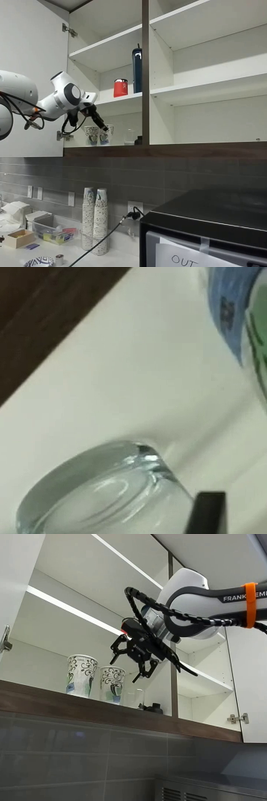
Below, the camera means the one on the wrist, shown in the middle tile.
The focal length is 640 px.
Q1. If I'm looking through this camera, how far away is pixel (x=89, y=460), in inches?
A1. 10.9

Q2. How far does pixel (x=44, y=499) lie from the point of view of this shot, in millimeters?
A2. 280

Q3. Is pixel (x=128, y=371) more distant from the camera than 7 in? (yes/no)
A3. Yes.

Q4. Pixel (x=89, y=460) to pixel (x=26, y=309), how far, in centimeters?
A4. 8.1

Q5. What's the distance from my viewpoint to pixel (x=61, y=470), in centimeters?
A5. 27.5

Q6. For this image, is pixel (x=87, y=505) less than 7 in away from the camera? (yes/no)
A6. No.

